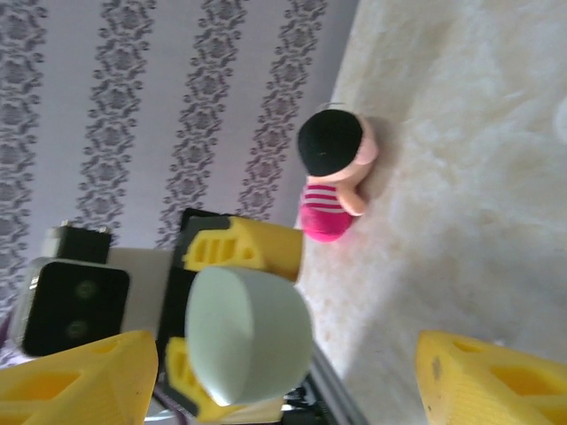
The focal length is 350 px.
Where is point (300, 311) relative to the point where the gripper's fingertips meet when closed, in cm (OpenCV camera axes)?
(0.5, -0.7, 1.2)

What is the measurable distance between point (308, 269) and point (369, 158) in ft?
0.772

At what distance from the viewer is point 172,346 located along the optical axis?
157 millimetres

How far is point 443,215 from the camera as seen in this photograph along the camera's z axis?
0.343 m

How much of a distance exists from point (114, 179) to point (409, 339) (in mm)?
508

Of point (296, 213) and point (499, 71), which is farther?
point (296, 213)

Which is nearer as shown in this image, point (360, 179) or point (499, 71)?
point (499, 71)

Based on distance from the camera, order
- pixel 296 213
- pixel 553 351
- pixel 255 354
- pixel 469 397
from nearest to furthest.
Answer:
1. pixel 469 397
2. pixel 255 354
3. pixel 553 351
4. pixel 296 213

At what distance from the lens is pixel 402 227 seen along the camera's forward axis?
393mm

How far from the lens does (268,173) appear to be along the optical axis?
66.6cm

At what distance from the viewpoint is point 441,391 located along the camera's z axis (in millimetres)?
80

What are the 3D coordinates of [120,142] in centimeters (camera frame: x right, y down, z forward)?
(-26.8, -12.0, 56.9)

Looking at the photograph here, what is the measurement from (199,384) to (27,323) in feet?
0.249

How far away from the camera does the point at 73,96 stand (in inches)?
20.74

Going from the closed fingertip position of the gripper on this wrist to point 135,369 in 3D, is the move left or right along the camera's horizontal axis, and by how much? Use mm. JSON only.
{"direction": "left", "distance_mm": 36}

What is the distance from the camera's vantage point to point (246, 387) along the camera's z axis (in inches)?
3.67

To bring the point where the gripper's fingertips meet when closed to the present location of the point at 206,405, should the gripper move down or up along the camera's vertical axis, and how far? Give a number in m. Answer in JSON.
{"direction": "down", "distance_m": 0.036}

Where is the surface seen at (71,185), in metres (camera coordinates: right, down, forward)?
(-0.347, -0.050, 0.564)

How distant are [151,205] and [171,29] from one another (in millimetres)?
290

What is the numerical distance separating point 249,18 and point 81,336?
567 mm

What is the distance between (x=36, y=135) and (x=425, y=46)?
56.2 centimetres

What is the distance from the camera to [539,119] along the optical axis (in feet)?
0.886

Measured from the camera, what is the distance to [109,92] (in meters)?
0.541

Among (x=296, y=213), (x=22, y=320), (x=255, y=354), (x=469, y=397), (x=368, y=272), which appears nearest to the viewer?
(x=469, y=397)

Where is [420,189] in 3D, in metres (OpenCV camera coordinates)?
(0.148, -0.030, 0.378)

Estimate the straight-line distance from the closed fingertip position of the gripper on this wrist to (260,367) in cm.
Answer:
0.9

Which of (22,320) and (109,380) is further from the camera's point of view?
(22,320)
